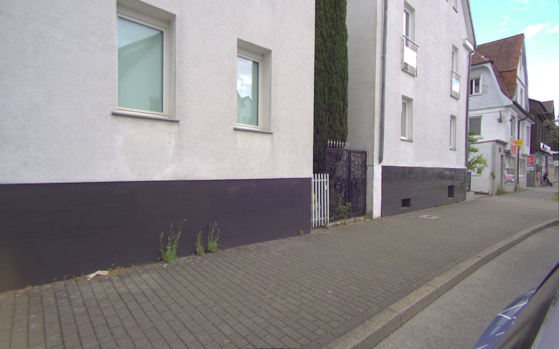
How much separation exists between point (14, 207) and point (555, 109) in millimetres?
57662

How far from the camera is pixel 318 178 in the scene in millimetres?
7755

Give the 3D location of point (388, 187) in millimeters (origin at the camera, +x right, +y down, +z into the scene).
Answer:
(3387, 477, 8658)

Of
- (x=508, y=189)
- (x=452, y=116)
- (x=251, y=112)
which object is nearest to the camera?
(x=251, y=112)

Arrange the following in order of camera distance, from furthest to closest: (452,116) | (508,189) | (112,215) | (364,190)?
(508,189), (452,116), (364,190), (112,215)

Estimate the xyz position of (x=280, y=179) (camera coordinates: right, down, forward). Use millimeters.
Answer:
(97, 152, 5575)

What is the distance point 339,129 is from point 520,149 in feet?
79.3

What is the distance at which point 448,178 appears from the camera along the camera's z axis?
12002 millimetres

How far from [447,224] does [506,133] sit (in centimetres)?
1761

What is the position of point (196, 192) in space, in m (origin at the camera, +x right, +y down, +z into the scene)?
(-1.21, 0.32, 4.39)

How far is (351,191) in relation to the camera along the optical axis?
25.6 ft

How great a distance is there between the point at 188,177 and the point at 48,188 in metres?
1.67

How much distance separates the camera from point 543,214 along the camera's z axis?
32.4 ft

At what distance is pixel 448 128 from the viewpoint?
12.0m

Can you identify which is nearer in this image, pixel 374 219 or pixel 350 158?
pixel 374 219

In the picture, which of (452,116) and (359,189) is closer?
(359,189)

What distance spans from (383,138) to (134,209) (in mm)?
6690

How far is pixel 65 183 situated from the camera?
10.9ft

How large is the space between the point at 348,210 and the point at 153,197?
5126 millimetres

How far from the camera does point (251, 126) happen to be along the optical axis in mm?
5428

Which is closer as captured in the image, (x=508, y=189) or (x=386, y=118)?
(x=386, y=118)

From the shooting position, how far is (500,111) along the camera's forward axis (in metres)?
20.4

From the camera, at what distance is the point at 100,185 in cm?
356
